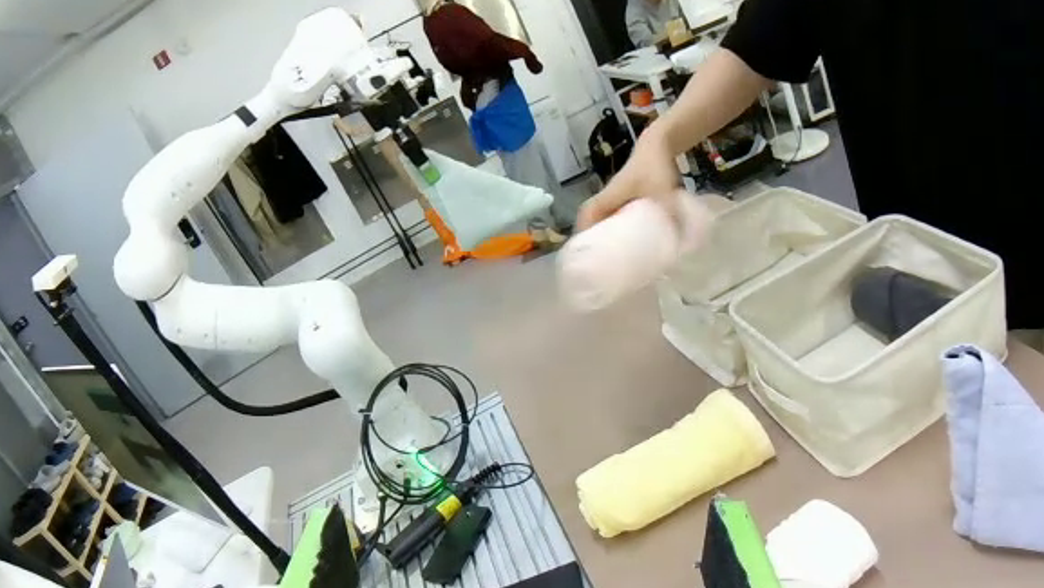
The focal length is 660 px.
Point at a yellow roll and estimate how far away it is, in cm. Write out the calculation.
Location: (717, 444)
Opposite edges: (586, 521), (753, 418)
Apparent size = √((753 - 586)² + (521 - 418)²) = 196 px
True size ≈ 21.6 cm
Distance = focal length × true size / apparent size = 660 × 21.6 / 196 = 72.7 cm
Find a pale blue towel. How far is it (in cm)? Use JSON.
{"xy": [1030, 491], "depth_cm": 44.2}
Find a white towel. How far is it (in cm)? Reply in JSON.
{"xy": [820, 549], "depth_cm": 51.8}
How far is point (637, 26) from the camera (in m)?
4.157
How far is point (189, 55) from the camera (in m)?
3.526
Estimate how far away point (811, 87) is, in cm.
363.0
